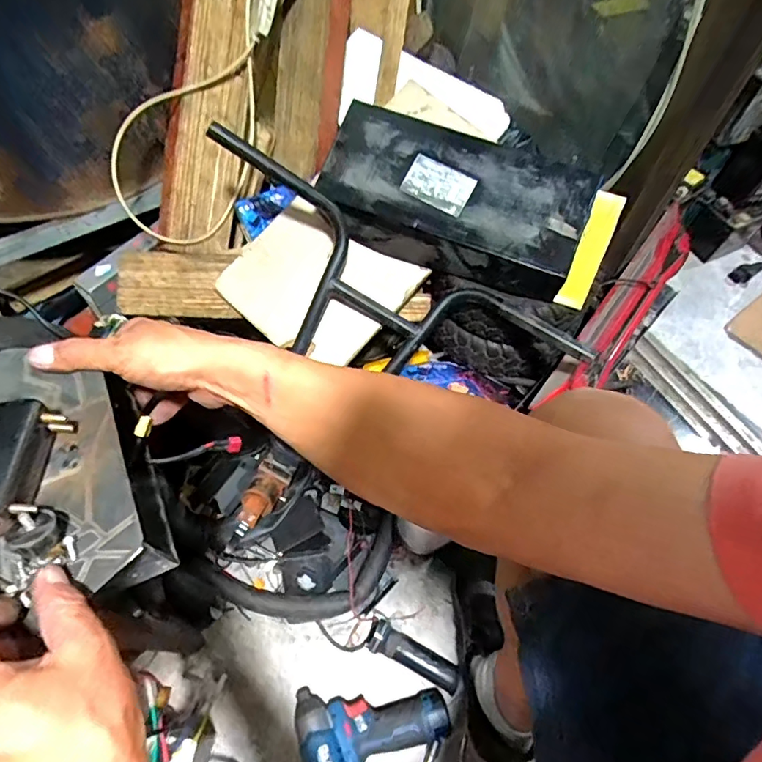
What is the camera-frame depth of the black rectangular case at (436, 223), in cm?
74.0
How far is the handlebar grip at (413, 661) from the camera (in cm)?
70.9
